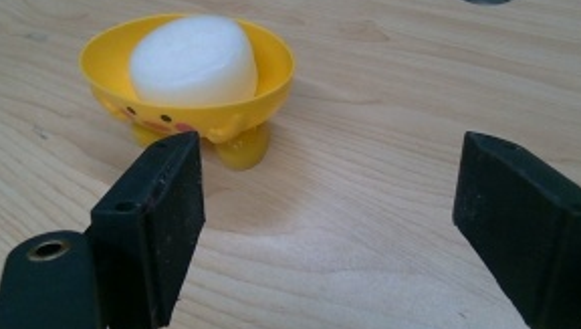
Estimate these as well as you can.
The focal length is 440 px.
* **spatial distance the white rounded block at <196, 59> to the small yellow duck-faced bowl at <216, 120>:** 3 centimetres
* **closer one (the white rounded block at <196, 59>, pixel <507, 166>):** pixel <507, 166>
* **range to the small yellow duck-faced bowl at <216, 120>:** 21 centimetres
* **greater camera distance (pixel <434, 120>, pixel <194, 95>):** pixel <434, 120>
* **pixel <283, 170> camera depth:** 25 centimetres
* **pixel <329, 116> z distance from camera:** 27 centimetres
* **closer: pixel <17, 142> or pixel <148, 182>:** pixel <148, 182>
